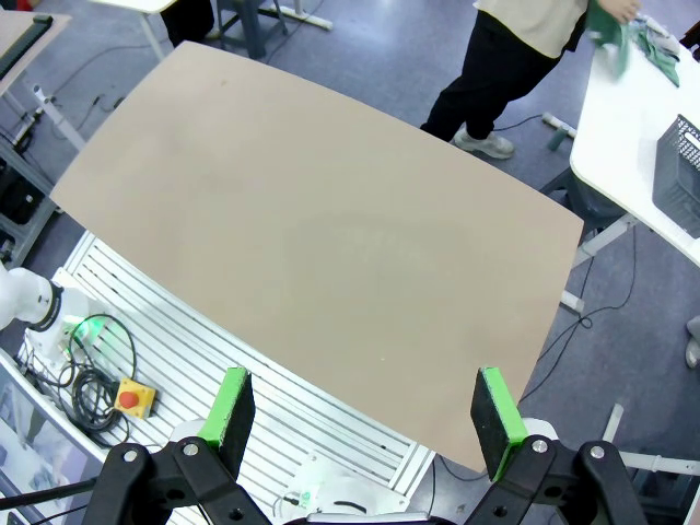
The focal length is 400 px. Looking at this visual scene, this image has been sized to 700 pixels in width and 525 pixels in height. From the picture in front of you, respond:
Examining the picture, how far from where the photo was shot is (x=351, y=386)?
69.5 cm

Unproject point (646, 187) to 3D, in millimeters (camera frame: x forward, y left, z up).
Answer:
(854, -809, 226)

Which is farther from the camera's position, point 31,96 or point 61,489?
point 31,96

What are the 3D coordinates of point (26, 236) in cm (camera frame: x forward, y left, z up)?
(160.1, 174.2, 17.9)

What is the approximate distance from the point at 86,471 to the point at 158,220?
0.618 m

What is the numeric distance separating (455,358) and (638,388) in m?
1.559

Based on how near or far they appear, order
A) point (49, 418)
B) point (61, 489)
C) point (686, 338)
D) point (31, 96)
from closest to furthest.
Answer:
point (61, 489) → point (49, 418) → point (686, 338) → point (31, 96)

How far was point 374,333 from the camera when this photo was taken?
726 millimetres

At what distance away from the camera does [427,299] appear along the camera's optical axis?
74.6 centimetres

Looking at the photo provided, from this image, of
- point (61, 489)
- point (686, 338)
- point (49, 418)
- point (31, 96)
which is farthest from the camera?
point (31, 96)

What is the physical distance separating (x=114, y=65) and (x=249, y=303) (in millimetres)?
2506

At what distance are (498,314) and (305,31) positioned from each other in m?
2.237

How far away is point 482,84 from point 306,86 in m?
0.643

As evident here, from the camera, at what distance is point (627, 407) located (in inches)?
60.06

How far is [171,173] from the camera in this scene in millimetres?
825

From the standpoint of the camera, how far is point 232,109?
0.880m

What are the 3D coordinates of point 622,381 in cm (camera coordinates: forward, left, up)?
(156.7, -133.1, -54.5)

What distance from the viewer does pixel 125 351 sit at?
0.838m

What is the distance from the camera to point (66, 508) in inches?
25.40

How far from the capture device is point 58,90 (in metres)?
2.081

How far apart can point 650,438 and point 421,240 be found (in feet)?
5.881

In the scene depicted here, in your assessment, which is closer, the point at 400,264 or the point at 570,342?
the point at 400,264

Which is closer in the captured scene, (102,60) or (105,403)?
(105,403)
